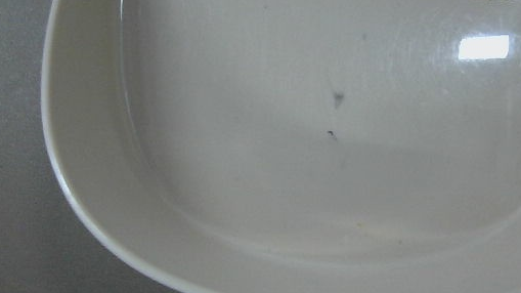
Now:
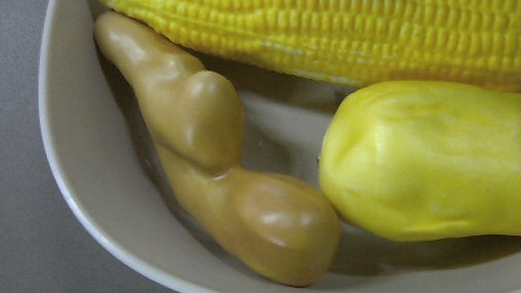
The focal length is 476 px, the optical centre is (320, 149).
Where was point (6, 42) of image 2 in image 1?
[2, 29]
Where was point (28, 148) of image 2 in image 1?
[14, 128]
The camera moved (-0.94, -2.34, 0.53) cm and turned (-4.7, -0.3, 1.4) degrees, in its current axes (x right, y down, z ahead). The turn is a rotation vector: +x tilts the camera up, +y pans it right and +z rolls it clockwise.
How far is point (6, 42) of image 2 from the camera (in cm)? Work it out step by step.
Same point in image 1: (2, 29)
Lens distortion: small
Without the rotation = (2, 29) rotated by (4.7, 0.3, -1.4) degrees = (-5, -5)
Parallax in y = -5 - 42 = -47 px
Pixels from centre = -5 - 149 = -154 px
Depth = (focal length * move down - pixels from centre * move ahead) / parallax = (476 * (-2.34) - (-154) * 0.53) / (-47) = (-1113.84 - (-81.62)) / (-47) = -1032.22 / (-47) = 22.0 cm
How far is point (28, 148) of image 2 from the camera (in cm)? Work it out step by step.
Same point in image 1: (14, 128)
Lens distortion: small
Without the rotation = (14, 128) rotated by (4.7, 0.3, -1.4) degrees = (15, 96)
Parallax in y = 96 - 148 = -52 px
Pixels from centre = 96 - 149 = -53 px
Depth = (focal length * move down - pixels from centre * move ahead) / parallax = (476 * (-2.34) - (-53) * 0.53) / (-52) = (-1113.84 - (-28.09)) / (-52) = -1085.75 / (-52) = 20.9 cm
